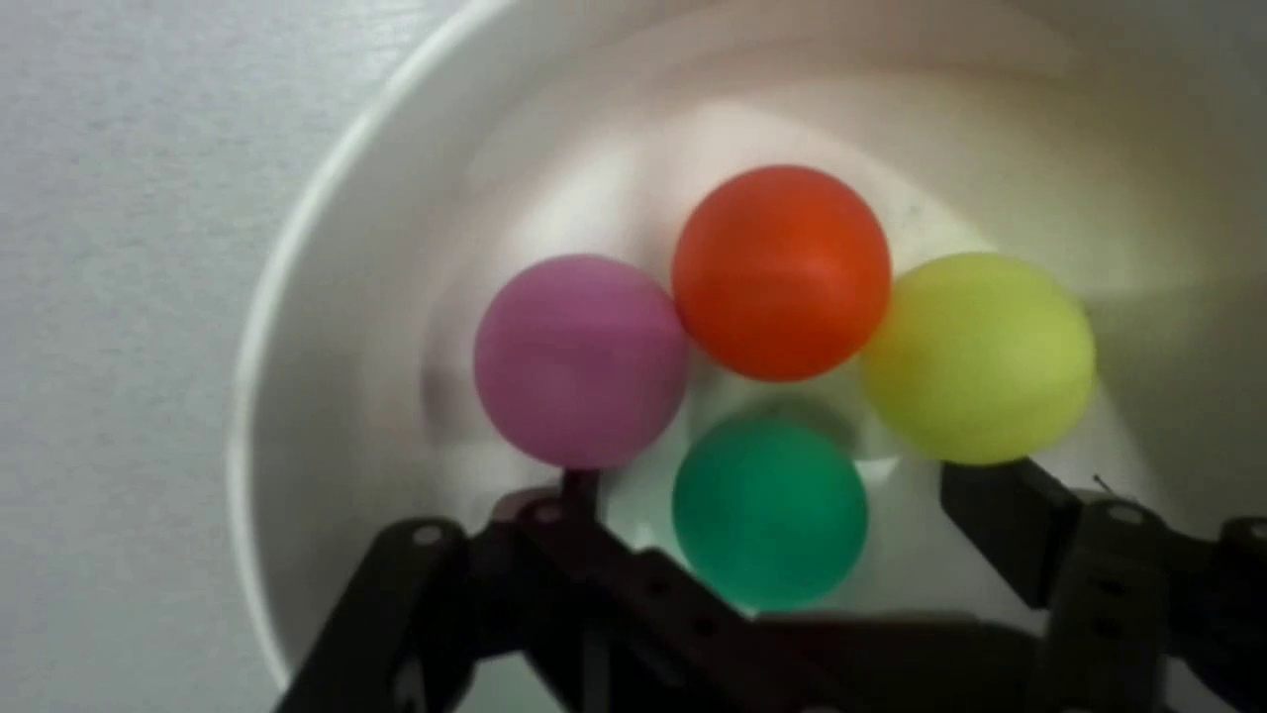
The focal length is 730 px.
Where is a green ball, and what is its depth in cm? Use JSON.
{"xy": [771, 512], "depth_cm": 13.9}
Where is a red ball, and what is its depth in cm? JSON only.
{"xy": [781, 272], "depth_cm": 12.1}
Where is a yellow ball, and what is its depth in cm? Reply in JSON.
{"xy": [979, 358], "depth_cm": 12.5}
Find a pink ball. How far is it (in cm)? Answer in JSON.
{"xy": [581, 362], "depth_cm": 12.9}
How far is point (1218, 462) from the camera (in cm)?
13.9
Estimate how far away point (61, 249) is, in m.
0.168
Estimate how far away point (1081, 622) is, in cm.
8.6
